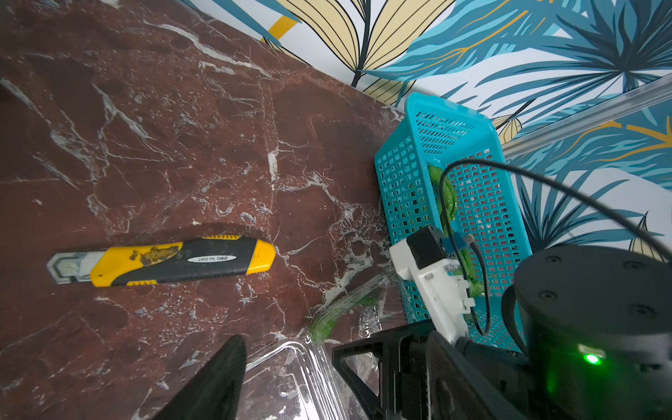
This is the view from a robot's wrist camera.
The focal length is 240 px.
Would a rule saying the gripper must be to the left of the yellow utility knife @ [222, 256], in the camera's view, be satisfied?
no

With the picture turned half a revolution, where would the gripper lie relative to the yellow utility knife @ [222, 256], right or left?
left

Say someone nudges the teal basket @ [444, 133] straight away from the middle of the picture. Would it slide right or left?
right

